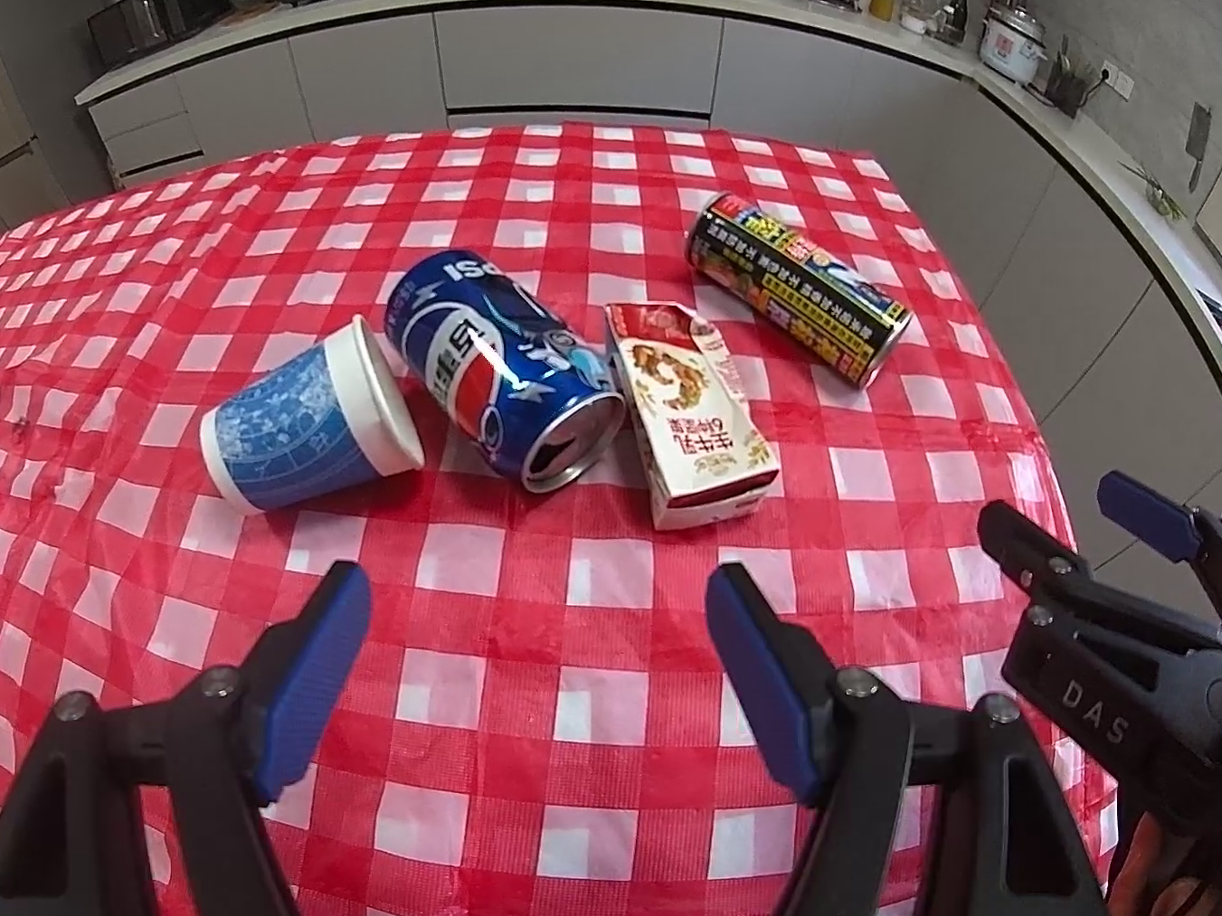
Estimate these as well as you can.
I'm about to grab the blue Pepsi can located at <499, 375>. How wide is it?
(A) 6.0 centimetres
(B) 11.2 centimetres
(A) 6.0 centimetres
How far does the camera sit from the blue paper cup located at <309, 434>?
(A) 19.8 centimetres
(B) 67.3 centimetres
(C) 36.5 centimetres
(A) 19.8 centimetres
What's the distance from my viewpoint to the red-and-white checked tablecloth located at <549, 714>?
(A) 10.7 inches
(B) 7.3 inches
(B) 7.3 inches
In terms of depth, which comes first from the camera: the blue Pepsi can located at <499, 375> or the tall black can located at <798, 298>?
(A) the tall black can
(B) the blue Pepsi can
(B) the blue Pepsi can
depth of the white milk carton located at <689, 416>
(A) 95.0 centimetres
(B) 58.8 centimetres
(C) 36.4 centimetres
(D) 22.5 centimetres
(D) 22.5 centimetres
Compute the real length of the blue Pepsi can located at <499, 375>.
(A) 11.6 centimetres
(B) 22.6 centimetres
(A) 11.6 centimetres
